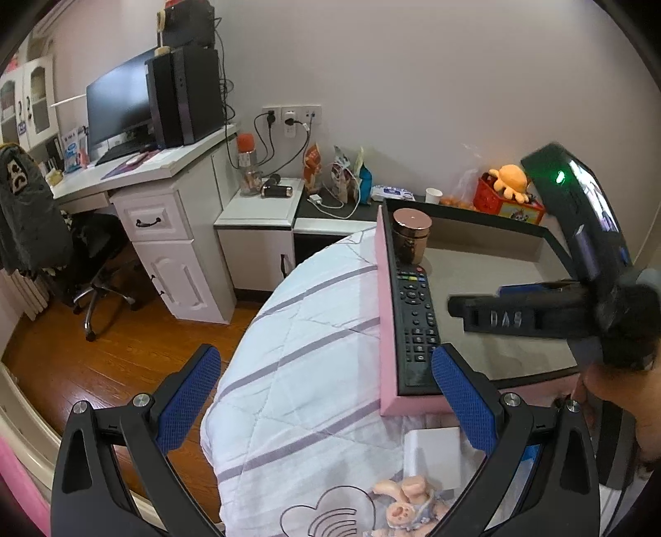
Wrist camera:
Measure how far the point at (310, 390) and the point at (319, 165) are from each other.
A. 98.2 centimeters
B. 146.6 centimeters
A
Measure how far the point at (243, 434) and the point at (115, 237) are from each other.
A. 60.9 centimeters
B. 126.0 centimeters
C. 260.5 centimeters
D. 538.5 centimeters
B
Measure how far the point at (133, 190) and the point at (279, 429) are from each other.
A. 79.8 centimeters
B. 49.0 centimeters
A
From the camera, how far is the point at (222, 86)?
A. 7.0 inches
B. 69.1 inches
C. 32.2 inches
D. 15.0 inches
C
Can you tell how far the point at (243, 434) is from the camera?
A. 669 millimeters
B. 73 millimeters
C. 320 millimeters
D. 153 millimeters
D
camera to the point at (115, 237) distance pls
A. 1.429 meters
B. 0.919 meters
B
